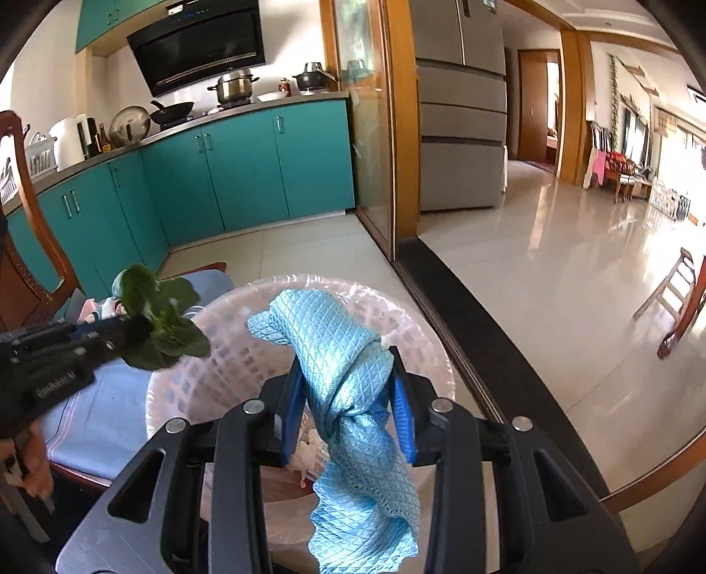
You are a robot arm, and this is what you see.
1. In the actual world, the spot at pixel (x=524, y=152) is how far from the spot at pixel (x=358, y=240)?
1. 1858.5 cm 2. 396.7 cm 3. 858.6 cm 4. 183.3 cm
2.
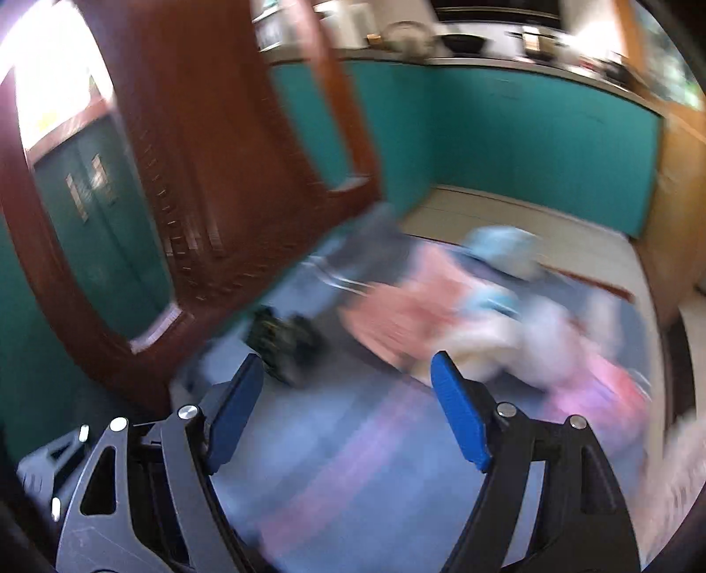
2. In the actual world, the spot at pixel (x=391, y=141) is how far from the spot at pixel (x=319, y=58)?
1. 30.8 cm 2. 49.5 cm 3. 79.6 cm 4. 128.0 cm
3.
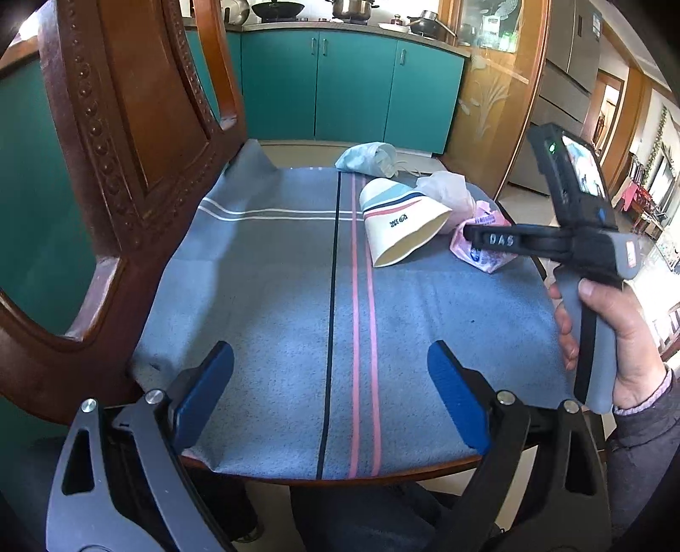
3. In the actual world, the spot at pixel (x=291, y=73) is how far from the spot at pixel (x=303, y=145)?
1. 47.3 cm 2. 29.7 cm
1.
